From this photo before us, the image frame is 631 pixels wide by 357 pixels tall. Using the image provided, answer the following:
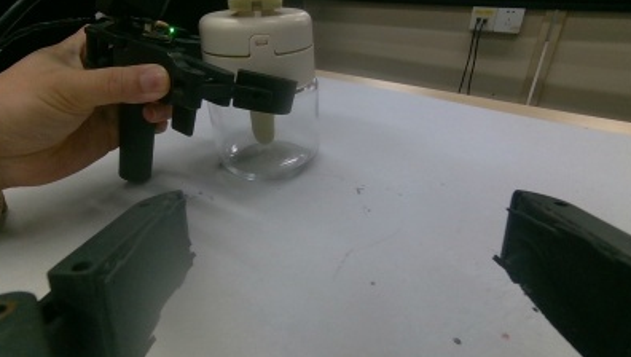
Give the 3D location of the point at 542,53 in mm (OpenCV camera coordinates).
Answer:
(820, -453, 1251)

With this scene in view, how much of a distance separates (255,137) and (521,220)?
0.643 feet

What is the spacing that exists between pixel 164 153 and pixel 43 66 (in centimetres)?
12.5

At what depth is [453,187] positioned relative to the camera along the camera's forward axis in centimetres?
25.5

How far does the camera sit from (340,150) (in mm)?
310

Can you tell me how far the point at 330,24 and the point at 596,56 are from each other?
1.029 m

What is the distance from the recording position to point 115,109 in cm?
24.1

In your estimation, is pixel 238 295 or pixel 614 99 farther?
pixel 614 99

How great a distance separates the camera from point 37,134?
18.9 centimetres

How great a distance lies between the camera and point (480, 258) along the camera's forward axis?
19.3 cm

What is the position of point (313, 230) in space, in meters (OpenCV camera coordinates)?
(-0.002, 0.032, 0.218)

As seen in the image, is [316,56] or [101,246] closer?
[101,246]

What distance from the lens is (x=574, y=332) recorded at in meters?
0.070

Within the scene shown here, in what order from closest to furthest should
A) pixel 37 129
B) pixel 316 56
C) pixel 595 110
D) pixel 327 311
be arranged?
pixel 327 311, pixel 37 129, pixel 595 110, pixel 316 56

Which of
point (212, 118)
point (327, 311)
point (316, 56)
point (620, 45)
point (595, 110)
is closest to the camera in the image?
point (327, 311)

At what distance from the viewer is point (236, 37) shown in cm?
21.4

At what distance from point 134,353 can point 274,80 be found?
0.178 m

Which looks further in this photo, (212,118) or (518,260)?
(212,118)

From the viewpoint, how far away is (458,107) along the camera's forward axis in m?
0.390

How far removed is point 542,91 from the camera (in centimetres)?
131.0

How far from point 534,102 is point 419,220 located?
139.9cm

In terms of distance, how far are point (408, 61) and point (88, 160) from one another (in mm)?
1469

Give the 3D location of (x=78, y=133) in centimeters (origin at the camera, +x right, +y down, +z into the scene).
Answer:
(-15.4, -3.0, 22.3)
